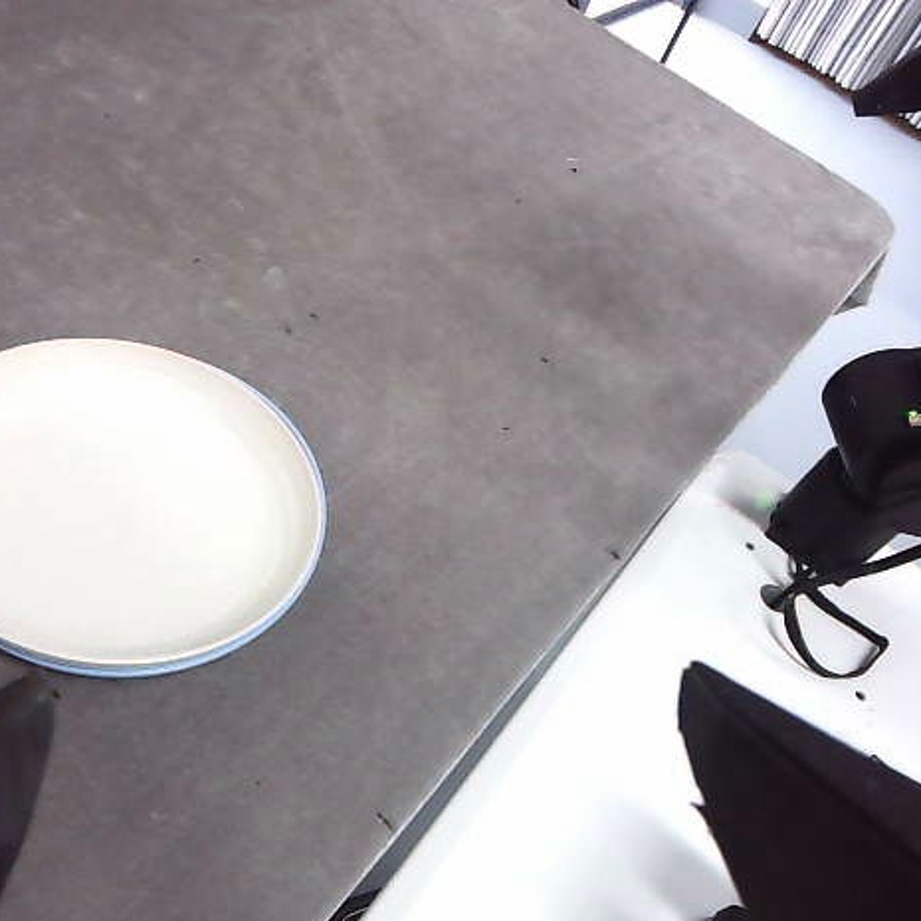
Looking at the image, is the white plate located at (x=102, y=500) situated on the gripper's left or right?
Pretty sure it's left.
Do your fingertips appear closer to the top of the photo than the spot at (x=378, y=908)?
Yes.
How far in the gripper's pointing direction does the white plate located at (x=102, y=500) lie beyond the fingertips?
Still 33 cm.
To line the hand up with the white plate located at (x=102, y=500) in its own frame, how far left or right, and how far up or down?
Shift 14 cm to the left and 10 cm down.
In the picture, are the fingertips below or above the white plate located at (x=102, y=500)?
In the picture, the fingertips are below the white plate located at (x=102, y=500).
